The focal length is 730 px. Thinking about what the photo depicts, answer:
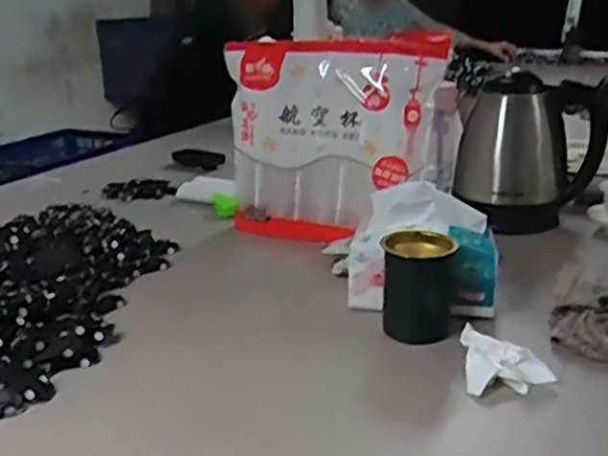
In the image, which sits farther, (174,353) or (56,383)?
(174,353)

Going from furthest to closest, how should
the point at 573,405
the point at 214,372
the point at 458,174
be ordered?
the point at 458,174 → the point at 214,372 → the point at 573,405

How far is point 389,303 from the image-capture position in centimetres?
76.2

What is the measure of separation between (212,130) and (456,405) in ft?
3.297

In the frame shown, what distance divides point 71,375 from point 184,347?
0.121 metres

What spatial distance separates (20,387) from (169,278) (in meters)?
0.287

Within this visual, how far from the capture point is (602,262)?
38.61 inches

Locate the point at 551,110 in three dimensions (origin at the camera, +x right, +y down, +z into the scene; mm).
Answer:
(350, -166, 1039)

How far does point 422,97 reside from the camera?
0.951 meters

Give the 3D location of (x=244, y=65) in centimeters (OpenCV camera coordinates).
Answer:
(-8.4, -22.9, 102.5)

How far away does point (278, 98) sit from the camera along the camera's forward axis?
39.54 inches

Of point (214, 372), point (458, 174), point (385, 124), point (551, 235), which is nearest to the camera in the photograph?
point (214, 372)

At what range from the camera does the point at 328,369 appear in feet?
2.267

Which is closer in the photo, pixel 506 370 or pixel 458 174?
pixel 506 370

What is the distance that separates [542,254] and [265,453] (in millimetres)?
608

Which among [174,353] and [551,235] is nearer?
[174,353]

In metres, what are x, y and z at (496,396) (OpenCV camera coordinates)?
(0.175, 0.153, 0.665)

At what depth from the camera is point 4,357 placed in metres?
0.668

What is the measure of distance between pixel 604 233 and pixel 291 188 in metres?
0.449

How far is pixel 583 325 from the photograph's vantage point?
0.741 metres

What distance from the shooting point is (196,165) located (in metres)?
1.463

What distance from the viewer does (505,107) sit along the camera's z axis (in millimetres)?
1044

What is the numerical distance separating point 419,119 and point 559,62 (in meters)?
1.981
